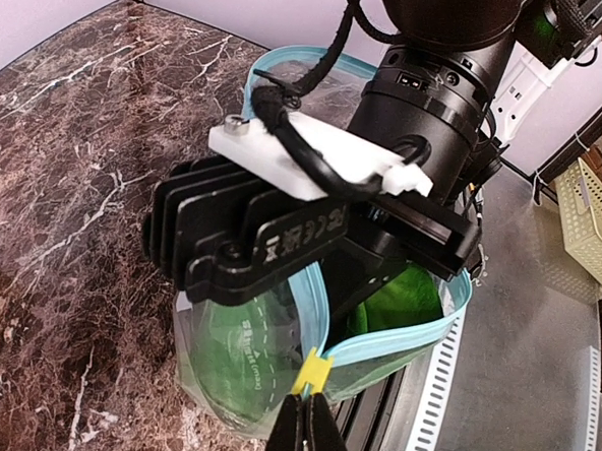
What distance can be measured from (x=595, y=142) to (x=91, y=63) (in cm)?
93.9

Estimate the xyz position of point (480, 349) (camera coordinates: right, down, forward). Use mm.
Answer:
(235, 163, 397)

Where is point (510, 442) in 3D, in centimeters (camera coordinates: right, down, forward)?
(27.5, 28.4, 33.7)

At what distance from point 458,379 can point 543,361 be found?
0.189m

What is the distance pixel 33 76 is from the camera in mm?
415

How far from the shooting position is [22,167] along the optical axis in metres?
0.341

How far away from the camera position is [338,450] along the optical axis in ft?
0.206

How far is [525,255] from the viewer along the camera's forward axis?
1.694ft

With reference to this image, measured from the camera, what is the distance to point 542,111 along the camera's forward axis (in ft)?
1.760

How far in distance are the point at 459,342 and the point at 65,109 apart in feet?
2.047

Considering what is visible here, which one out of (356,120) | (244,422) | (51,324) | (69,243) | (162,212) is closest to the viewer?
(162,212)

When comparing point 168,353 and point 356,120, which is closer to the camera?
point 356,120

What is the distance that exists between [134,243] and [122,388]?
153 mm

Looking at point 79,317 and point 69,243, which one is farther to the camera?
point 69,243

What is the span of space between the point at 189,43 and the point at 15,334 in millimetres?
538

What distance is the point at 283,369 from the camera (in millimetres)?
115

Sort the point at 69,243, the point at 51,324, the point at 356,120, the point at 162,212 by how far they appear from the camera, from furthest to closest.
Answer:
the point at 69,243, the point at 51,324, the point at 356,120, the point at 162,212

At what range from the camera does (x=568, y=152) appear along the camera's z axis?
54.7cm

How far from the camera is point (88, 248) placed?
0.325 metres

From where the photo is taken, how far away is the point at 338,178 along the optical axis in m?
0.077

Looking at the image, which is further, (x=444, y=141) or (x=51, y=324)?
(x=51, y=324)

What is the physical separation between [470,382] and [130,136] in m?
0.537

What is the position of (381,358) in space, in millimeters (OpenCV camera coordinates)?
(30, 50, 123)
